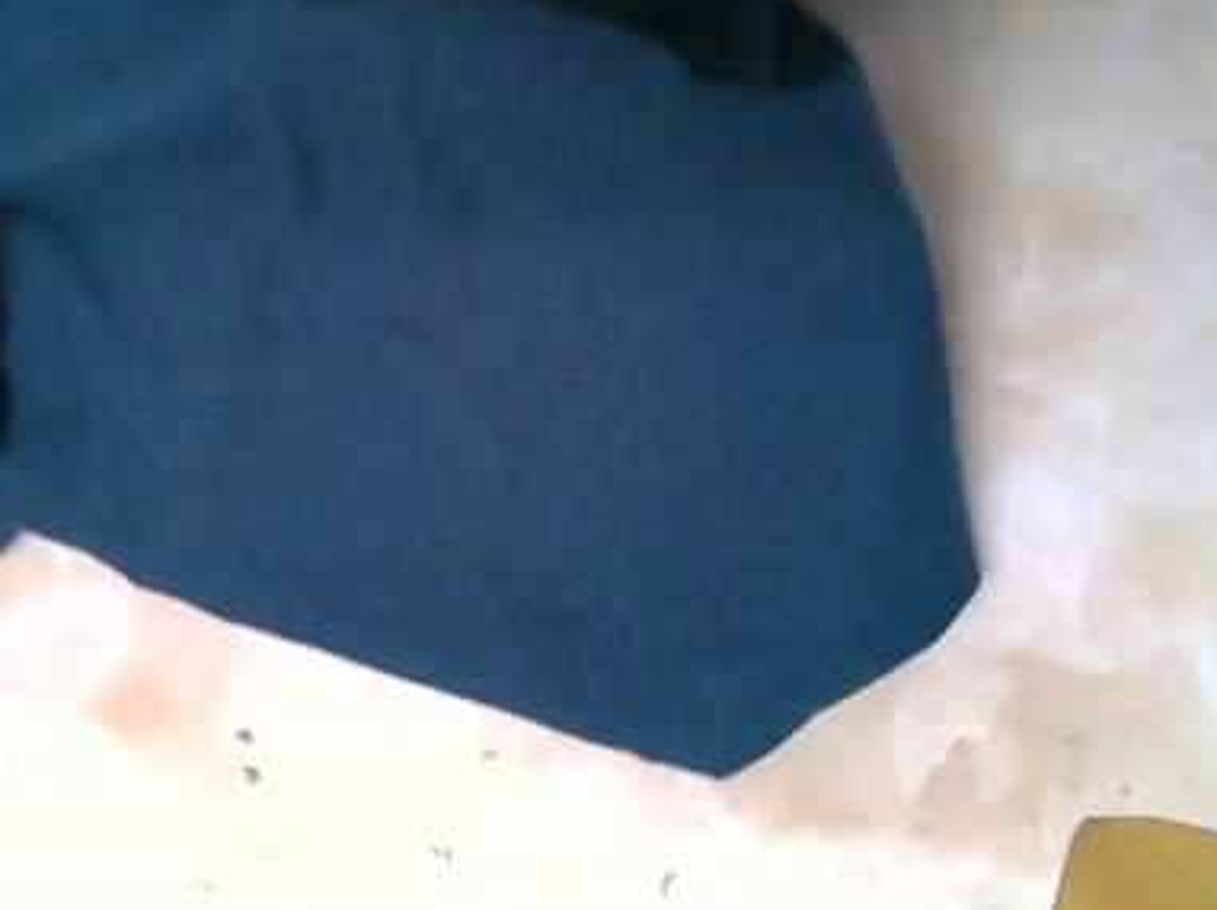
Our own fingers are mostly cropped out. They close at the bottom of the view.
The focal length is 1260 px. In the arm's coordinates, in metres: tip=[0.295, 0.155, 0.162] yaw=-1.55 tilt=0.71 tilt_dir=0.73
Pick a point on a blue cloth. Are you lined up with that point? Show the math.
Blue cloth: pixel (301, 183)
Where the gripper would land if it went straight down: (830, 657)
Offset right in the image ≈ -0.096 m
Offset up in the image ≈ 0.089 m
Image right, in the arm's axes = (cos(yaw), sin(yaw)) = (cos(-1.55), sin(-1.55)) = (0.021, -1.000)
Image up, in the arm's axes = (-sin(yaw), cos(yaw)) = (1.000, 0.021)
Move = offset right × image right + offset up × image up = -0.096 × (0.021, -1.000) + 0.089 × (1.000, 0.021) = (0.087, 0.098) m
Target = tip + move = (0.295, 0.155) + (0.087, 0.098) = (0.382, 0.253) m
Distance to move = √(0.087² + 0.098²) = 0.131 m
Lined up (within 0.02 m)? 0.131 ≥ 0.02, so no
